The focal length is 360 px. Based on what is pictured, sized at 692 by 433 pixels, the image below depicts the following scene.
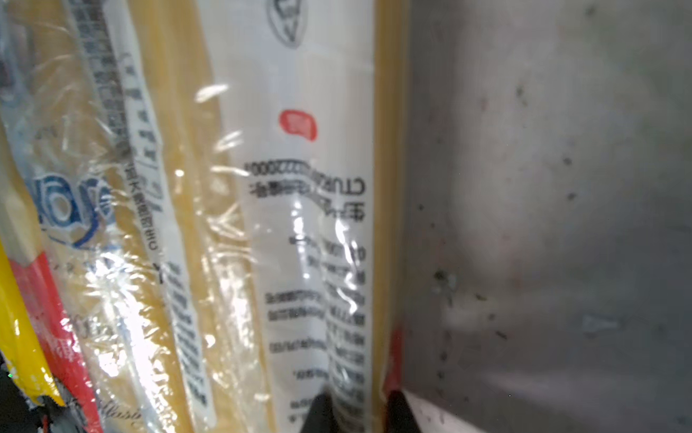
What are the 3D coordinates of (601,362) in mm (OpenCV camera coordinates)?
(53, 28, 74)

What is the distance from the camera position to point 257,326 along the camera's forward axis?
8.4cm

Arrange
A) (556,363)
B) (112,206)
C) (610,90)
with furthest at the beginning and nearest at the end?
1. (112,206)
2. (556,363)
3. (610,90)

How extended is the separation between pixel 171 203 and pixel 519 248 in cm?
7.6

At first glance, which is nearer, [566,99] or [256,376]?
[566,99]

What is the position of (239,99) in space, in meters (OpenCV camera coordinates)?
(-0.020, -0.020, 0.065)

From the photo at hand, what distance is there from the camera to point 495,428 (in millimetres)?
94

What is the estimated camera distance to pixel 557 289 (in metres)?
0.074

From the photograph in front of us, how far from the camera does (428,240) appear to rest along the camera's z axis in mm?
87

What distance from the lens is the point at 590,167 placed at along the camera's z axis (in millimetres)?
64

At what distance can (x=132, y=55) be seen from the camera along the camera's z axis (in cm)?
6.9

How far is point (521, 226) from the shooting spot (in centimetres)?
7.4

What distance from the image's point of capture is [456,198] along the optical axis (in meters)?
0.079

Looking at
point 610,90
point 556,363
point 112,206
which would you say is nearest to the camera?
point 610,90

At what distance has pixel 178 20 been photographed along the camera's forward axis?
6.2 centimetres

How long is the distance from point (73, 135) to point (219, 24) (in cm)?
7.3

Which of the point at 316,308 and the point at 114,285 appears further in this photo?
the point at 114,285

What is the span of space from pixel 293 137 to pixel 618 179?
0.058 metres

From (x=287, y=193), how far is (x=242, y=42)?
0.027 m

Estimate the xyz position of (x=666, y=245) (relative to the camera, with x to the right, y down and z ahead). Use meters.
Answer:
(0.056, 0.005, 0.062)

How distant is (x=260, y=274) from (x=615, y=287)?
0.233 feet

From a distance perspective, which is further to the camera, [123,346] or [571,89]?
[123,346]

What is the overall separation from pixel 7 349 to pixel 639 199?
13.98 inches
